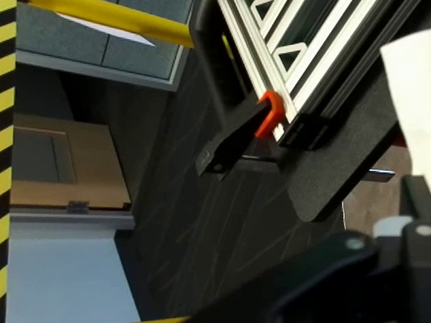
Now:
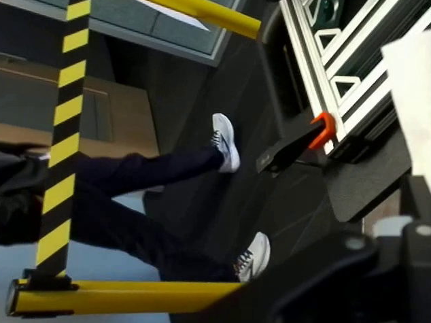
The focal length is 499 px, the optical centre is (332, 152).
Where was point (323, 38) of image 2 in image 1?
[260, 8]
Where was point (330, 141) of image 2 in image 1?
[279, 125]
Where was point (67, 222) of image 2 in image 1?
[4, 269]
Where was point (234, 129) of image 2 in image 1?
hidden
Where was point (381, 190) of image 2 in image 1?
[346, 176]
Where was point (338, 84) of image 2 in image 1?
[281, 56]
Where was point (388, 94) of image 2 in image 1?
[341, 54]
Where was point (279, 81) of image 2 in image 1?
[218, 70]
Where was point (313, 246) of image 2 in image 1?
on the gripper
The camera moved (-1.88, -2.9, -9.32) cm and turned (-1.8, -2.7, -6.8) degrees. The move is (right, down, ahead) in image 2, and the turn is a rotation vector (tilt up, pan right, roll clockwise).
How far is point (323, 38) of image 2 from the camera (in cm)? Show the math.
In image 1: (260, 8)
Lens distortion: small
With the camera's turn undone = (260, 8) rotated by (1.8, 2.7, 6.8) degrees = (302, -15)
Disparity in y = -15 - 38 = -53 px
Pixels from centre = -15 - 152 = -167 px
Depth = (focal length * move down - pixels from centre * move ahead) / disparity = (499 * (-2.9) - (-167) * (-9.32)) / (-53) = (-1447.1 - 1556.44) / (-53) = -3003.54 / (-53) = 56.7 cm
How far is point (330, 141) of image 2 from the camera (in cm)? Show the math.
In image 1: (279, 125)
Lens distortion: small
With the camera's turn undone = (279, 125) rotated by (1.8, 2.7, 6.8) degrees = (307, 105)
Disparity in y = 105 - 141 = -36 px
Pixels from centre = 105 - 152 = -47 px
Depth = (focal length * move down - pixels from centre * move ahead) / disparity = (499 * (-2.9) - (-47) * (-9.32)) / (-36) = (-1447.1 - 438.04) / (-36) = -1885.14 / (-36) = 52.4 cm
